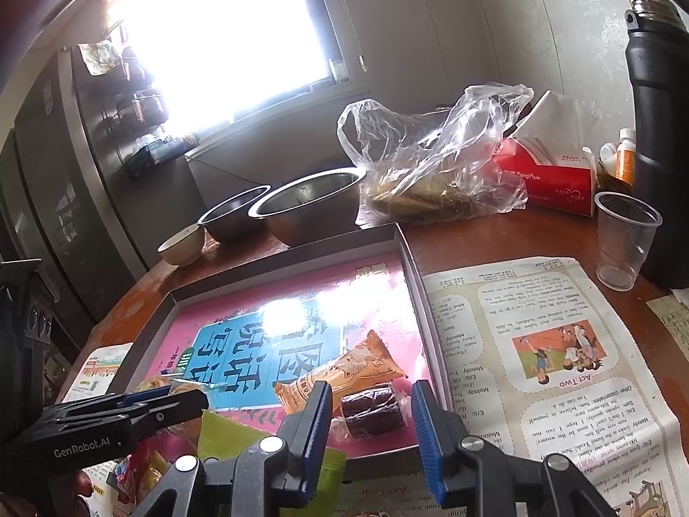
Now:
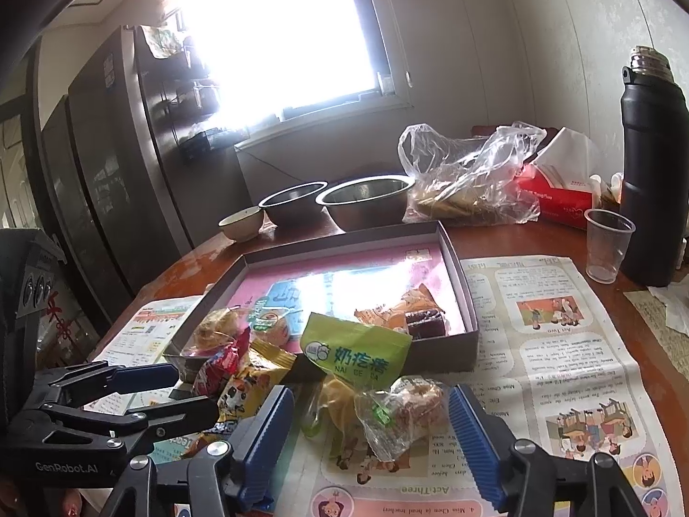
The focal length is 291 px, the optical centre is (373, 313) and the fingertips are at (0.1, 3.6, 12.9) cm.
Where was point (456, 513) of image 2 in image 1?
out of view
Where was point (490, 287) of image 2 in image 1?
[472, 317]
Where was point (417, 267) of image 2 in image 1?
[370, 293]
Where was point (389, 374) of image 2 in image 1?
[320, 508]
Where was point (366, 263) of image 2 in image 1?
[310, 290]
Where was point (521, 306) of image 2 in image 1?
[519, 344]
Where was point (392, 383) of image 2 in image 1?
out of view
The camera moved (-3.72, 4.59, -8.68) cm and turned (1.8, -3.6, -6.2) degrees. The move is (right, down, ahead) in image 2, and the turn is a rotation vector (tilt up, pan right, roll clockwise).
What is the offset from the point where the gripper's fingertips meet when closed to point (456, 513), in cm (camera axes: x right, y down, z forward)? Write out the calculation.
Match in image 1: out of view, so can't triangulate
Depth by eye ~ 13.4 cm
Right of the camera ~ 4.8 cm
Down from the camera ~ 11.6 cm
From the fingertips = (right, down, depth) - fingertips = (4.8, 11.6, 13.4) - (0.1, 3.6, 12.9) = (4.7, 8.0, 0.5) cm
Would closing now pinch that exact spot? no
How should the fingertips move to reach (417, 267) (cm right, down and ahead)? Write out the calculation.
Match in image 1: (370, 293)
Lens distortion: small
With the camera's turn undone = (370, 293) rotated by (-1.8, 3.6, 6.2) degrees = (390, 303)
Disparity in y = 303 - 267 = 36 px
Pixels from centre = 303 - 313 = -10 px
Depth = (focal length * move down - pixels from centre * move ahead) / disparity = (291 * 4.59 - (-10) * (-8.68)) / 36 = (1335.69 - 86.8) / 36 = 1248.89 / 36 = 34.7 cm
Right of the camera = (x - centre x) * depth / focal length = (417 - 373) * 34.7 / 291 = 5.2 cm
Down from the camera = (y - centre y) * depth / focal length = (267 - 313) * 34.7 / 291 = -5.5 cm
From the fingertips = (right, down, depth) - fingertips = (5.2, -5.5, 34.7) - (0.1, 3.6, 12.9) = (5.1, -9.1, 21.8) cm
Would closing now pinch that exact spot? no
